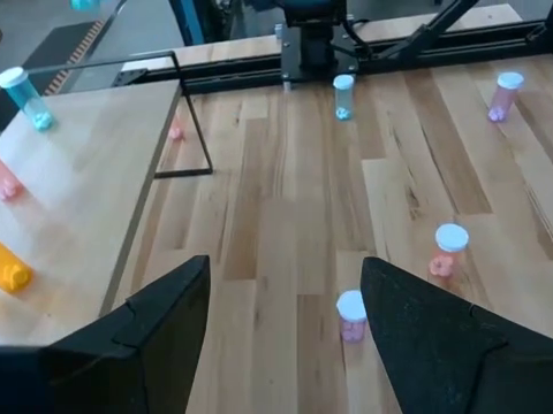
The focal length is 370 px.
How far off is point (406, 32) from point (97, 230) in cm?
61.0

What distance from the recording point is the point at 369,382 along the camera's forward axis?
12.93 inches

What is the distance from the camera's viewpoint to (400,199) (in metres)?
0.452

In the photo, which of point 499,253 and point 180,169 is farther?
point 180,169

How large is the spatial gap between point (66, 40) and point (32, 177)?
318.0 centimetres

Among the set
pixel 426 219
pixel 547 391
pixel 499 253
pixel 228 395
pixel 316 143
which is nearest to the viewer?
pixel 547 391

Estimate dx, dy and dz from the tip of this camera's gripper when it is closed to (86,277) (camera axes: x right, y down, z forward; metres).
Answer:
(-0.139, 0.030, 0.146)

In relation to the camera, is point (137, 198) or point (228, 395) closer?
point (137, 198)

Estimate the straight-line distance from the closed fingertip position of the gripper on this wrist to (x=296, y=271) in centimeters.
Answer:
30.2

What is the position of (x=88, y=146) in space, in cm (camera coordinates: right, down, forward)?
(-18.4, -5.9, 35.5)

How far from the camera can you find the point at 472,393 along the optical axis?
63 millimetres

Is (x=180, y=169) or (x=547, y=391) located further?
(x=180, y=169)

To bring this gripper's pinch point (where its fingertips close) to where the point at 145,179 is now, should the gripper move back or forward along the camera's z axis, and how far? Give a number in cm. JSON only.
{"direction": "forward", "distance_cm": 20.7}

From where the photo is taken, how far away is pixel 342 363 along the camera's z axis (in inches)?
13.42

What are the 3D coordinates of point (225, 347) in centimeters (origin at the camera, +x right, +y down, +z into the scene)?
(-5.1, 13.9, 36.3)

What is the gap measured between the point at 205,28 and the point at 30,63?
6.046ft

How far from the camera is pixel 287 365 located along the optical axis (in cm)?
34.6

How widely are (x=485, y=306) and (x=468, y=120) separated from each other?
10.89 inches

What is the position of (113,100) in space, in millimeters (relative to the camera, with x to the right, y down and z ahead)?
(-181, -118, 404)

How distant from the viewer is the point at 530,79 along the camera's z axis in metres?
0.559

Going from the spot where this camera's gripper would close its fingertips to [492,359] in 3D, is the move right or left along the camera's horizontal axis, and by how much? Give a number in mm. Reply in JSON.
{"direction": "right", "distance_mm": 29}

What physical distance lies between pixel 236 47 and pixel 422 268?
21.72 inches

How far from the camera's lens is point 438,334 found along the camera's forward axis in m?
0.072

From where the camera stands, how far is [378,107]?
56.6 centimetres

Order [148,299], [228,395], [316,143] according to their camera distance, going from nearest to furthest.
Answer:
[148,299]
[228,395]
[316,143]

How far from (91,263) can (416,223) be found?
334mm

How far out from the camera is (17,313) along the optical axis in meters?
0.244
